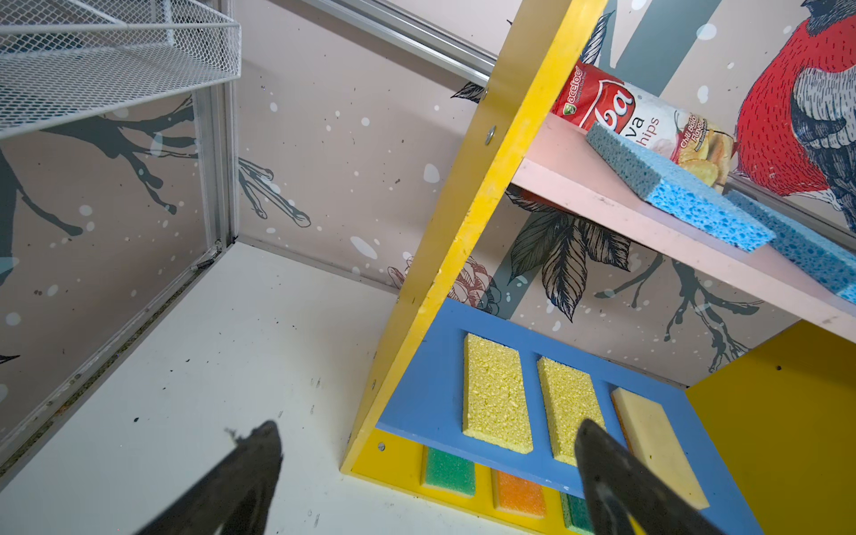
the pale yellow sponge @ (495, 396) len: 5 inches
closer: the green sponge @ (447, 471) or the blue sponge @ (667, 186): The blue sponge
the pale yellow sponge @ (495, 396) distance from lens: 14 inches
